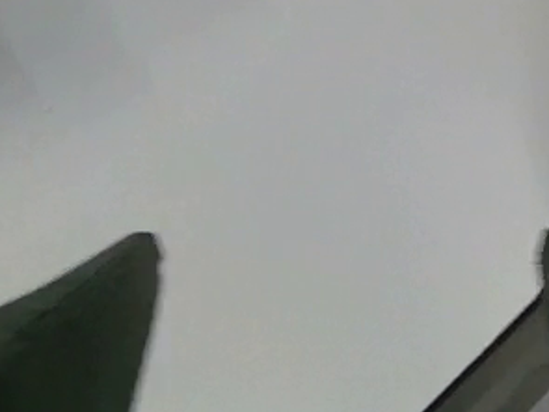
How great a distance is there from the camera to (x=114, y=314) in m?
0.129

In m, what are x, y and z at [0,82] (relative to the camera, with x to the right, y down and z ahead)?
(-0.064, -0.029, 0.176)

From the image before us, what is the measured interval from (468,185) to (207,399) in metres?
0.144

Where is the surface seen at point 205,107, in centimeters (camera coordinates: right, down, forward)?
(-2.0, -2.9, 21.4)

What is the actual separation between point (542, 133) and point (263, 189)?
0.163 meters

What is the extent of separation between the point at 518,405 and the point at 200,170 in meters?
0.367

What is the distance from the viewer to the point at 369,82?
24.8 centimetres

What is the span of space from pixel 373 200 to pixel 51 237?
0.415 ft

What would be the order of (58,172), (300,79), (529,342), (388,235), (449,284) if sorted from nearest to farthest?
1. (58,172)
2. (300,79)
3. (388,235)
4. (449,284)
5. (529,342)

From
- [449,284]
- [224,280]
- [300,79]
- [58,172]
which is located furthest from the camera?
[449,284]

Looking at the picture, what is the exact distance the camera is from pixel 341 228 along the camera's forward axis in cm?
28.3

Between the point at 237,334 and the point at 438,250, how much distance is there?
10.9 cm

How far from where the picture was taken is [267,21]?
210 millimetres

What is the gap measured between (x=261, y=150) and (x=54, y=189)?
66 mm

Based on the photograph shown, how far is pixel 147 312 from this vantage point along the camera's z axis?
0.489 feet

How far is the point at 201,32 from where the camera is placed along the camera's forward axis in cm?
20.0

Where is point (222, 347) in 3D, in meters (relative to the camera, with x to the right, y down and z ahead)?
(-0.019, 0.052, 0.278)

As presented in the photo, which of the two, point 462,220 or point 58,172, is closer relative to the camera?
point 58,172

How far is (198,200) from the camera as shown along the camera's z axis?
23.2cm

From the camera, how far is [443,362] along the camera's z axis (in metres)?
0.401

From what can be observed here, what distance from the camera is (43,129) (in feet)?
0.620

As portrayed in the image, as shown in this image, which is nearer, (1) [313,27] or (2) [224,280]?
(1) [313,27]

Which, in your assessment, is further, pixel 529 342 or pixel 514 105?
pixel 529 342
